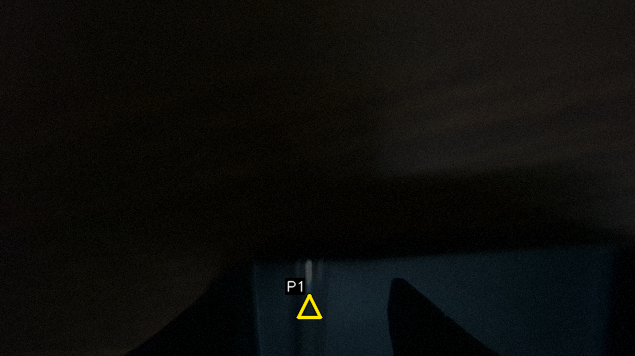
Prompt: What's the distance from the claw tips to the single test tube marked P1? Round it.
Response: 0.06 m away.

